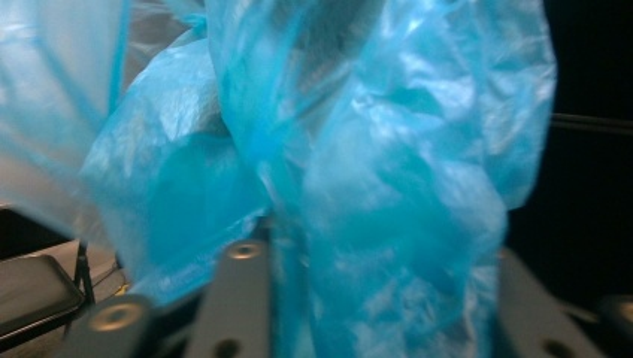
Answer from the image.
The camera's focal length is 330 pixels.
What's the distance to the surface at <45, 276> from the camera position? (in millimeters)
1015 mm

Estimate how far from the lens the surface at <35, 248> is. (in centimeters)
84.5 cm

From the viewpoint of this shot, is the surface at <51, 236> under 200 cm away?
yes

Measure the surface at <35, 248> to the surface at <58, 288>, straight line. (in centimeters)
20.0 cm

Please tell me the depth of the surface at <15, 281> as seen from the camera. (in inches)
38.5 in

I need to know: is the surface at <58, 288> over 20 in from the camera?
yes

